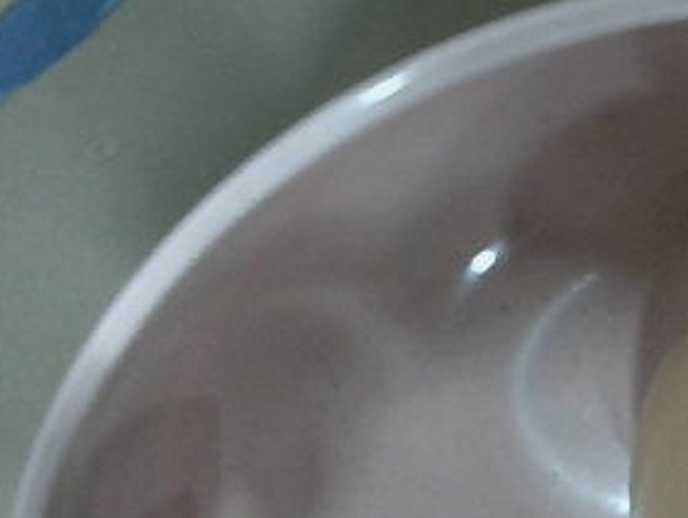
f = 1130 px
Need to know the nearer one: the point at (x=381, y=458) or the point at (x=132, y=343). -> The point at (x=132, y=343)
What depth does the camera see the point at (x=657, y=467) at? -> 5.9 inches
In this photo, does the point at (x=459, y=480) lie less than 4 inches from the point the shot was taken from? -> Nope
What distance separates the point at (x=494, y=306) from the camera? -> 6.5 inches
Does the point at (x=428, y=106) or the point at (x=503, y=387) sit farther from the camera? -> The point at (x=503, y=387)
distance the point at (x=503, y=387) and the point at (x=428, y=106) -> 2.5 inches
